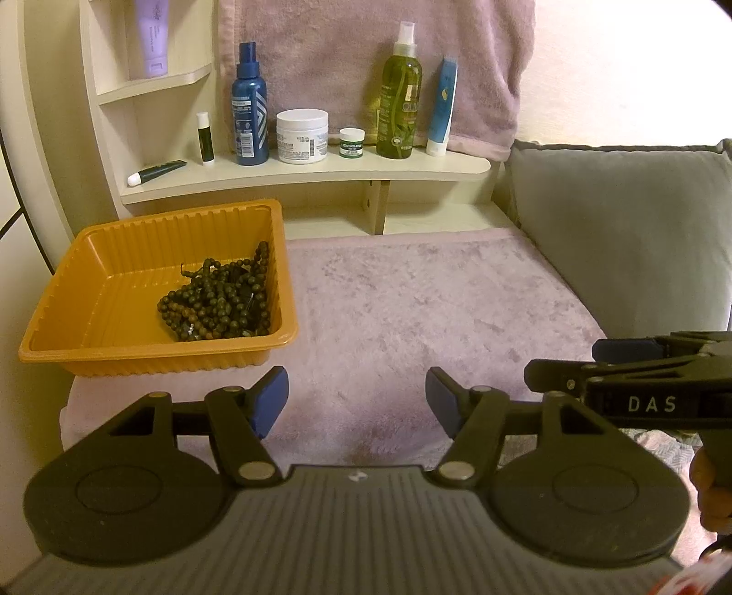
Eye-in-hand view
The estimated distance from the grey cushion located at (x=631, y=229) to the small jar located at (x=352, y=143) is 36 cm.
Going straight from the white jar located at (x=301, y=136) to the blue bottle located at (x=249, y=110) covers 7 cm.
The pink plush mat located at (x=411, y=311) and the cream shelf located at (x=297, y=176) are 20 cm apart.
